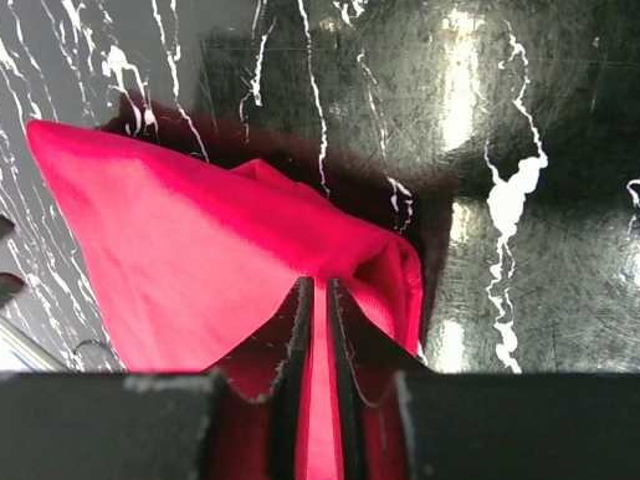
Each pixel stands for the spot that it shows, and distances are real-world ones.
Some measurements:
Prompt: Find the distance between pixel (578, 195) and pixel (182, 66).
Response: Around 160 mm, point to point.

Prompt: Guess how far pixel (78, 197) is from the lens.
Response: Its depth is about 258 mm.

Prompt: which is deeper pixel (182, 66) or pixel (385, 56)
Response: Pixel (182, 66) is further away.

